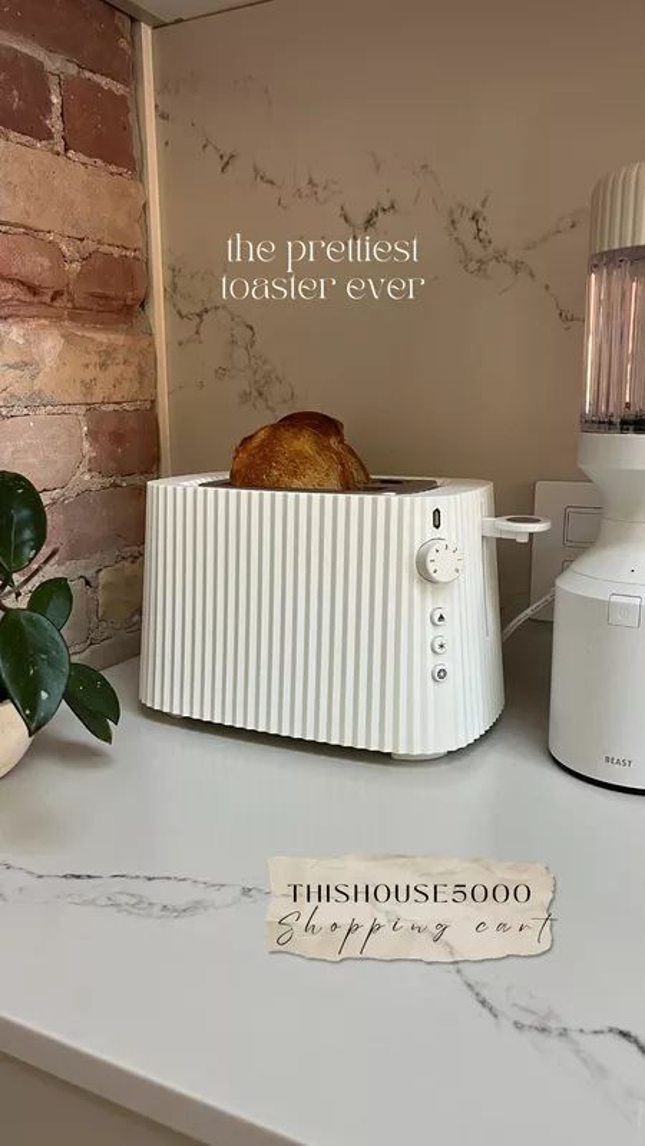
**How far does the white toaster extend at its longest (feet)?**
About 0.9 feet.

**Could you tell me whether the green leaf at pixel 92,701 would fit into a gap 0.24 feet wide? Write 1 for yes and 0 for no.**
1

